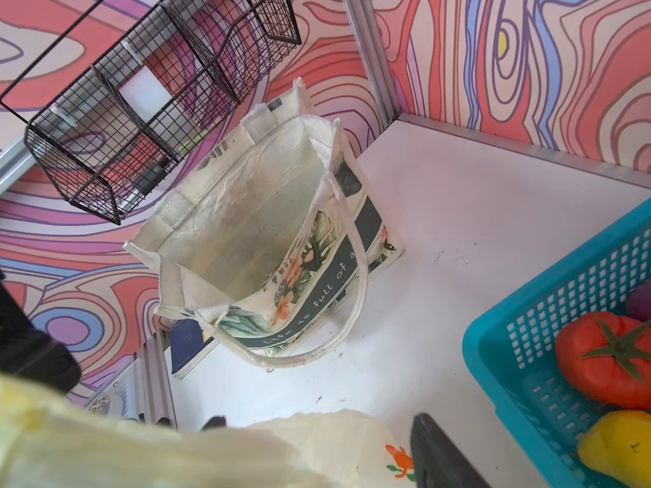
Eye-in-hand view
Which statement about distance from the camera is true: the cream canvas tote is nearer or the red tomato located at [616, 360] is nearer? the red tomato is nearer
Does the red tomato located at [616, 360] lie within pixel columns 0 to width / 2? no
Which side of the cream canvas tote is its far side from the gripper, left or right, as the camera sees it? left
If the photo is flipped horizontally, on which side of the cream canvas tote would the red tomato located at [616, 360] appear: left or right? left
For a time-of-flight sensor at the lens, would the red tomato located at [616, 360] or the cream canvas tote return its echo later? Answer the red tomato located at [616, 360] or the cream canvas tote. the cream canvas tote
